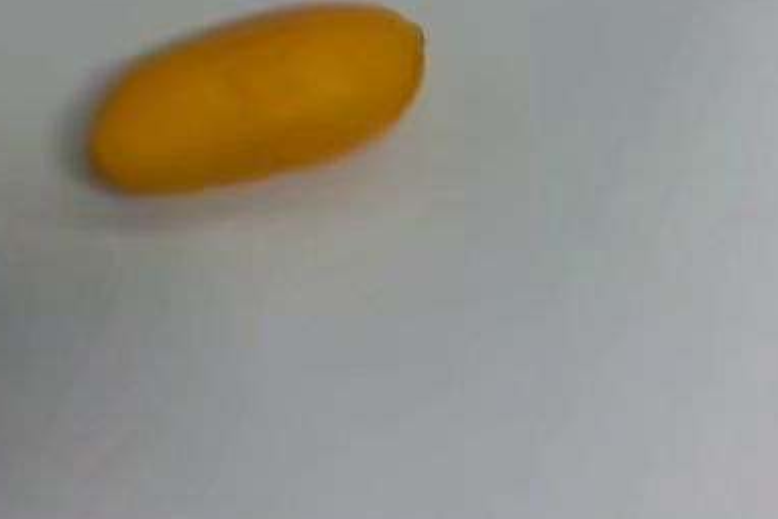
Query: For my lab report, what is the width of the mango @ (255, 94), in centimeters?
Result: Something like 5.0 cm.
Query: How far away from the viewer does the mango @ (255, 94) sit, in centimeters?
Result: About 37.3 cm.
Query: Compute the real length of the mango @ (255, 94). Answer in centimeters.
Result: Best guess, 11.1 cm.
